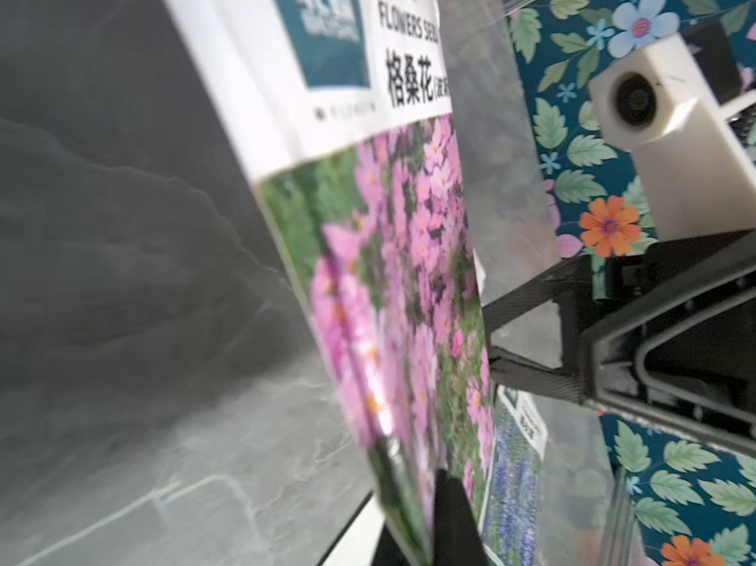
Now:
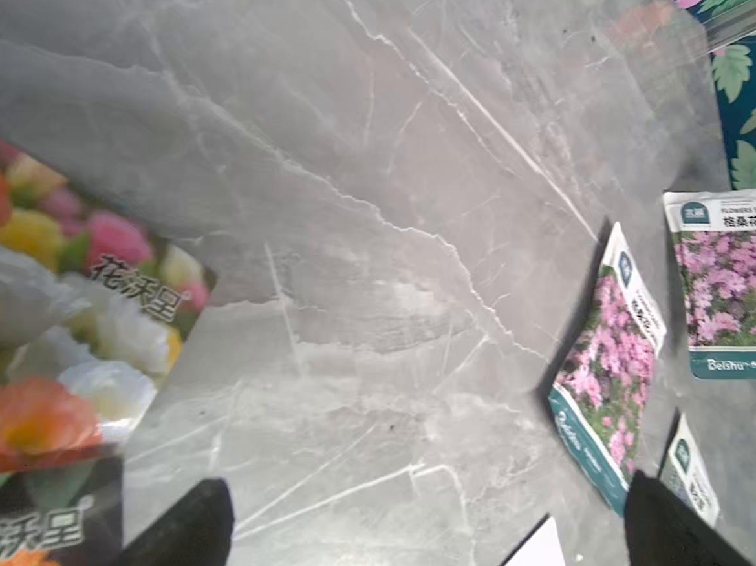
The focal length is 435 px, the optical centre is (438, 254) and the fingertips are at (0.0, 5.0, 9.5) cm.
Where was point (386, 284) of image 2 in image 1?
[85, 247]
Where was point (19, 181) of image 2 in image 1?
out of view
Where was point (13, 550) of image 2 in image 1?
out of view
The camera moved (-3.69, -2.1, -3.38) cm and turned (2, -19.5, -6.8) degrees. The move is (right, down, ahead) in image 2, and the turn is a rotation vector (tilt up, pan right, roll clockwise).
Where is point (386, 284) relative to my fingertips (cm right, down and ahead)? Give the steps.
Same point in image 1: (85, 247)
Lens distortion: small
Corrected for the turn = (85, 247) rotated by (-2, 19.5, 6.8) degrees = (285, 236)
Shift in x = 285 - 386 = -101 px
Pixels from centre = 285 - 438 = -153 px
Depth = (focal length · move right - pixels from centre · move ahead) / shift = (435 · (-3.69) - (-153) · (-3.38)) / (-101) = (-1605.15 - 517.14) / (-101) = -2122.29 / (-101) = 21.0 cm
Right of the camera = (x - centre x) · depth / focal length = (386 - 438) · 21.0 / 435 = -2.5 cm
Down from the camera = (y - centre y) · depth / focal length = (284 - 254) · 21.0 / 435 = 1.4 cm
Offset = (right, down, depth) - fingertips = (-2.5, 1.4, 21.0) - (0.0, 5.0, 9.5) = (-2.5, -3.6, 11.5) cm
Would the fingertips close on that exact spot? no
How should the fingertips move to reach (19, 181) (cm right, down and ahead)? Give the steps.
Same point in image 1: out of view, so can't triangulate
Estimated depth ≈ 12.2 cm
Right of the camera ≈ -11.8 cm
Down from the camera ≈ -1.9 cm
Offset = (right, down, depth) - fingertips = (-11.8, -1.9, 12.2) - (0.0, 5.0, 9.5) = (-11.8, -6.9, 2.7) cm
Would the fingertips close on that exact spot? no
